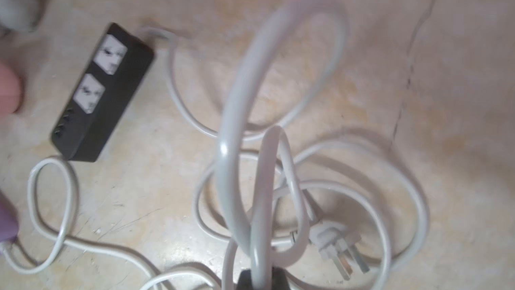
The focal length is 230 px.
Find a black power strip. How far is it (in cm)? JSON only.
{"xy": [120, 59], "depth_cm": 25.6}
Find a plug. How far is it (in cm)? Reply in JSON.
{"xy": [336, 240], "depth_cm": 19.5}
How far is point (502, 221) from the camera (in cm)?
17.6
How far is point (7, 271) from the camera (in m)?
0.335
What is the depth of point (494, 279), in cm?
17.5
